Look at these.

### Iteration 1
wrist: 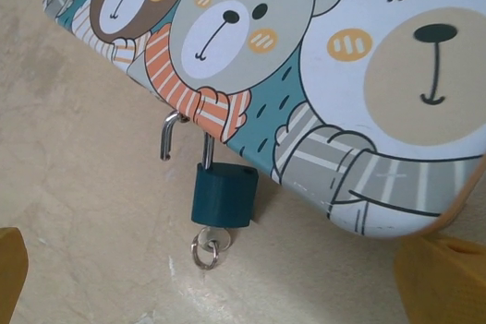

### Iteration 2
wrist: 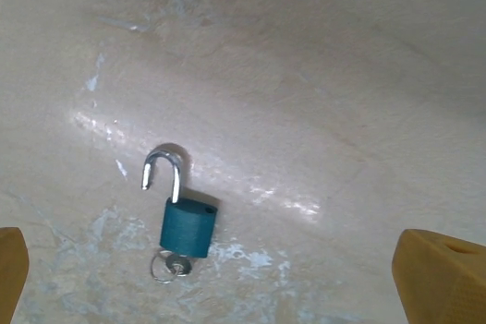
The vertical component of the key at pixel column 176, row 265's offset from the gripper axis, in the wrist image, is 76 mm down.
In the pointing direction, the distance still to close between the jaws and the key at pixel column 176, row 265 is 63 mm.
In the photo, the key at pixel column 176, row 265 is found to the left of the gripper.
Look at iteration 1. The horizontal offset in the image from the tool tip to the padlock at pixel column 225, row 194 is 5 mm right.
